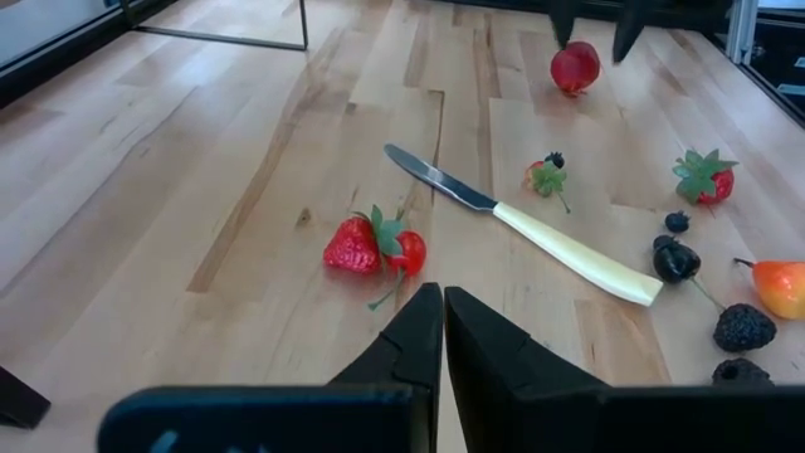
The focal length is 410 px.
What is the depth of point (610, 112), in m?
0.400
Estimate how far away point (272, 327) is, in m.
0.211
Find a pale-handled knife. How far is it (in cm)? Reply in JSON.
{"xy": [627, 283], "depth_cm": 23.4}
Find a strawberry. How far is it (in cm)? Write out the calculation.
Position in the image: (706, 184)
Endpoints: (705, 156), (705, 204)
Apparent size = 204 - 156 = 48 px
Real size ≈ 3.6 cm
Depth = focal length * real size / apparent size = 410 * 3.6 / 48 = 30.8 cm
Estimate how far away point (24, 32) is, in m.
0.380
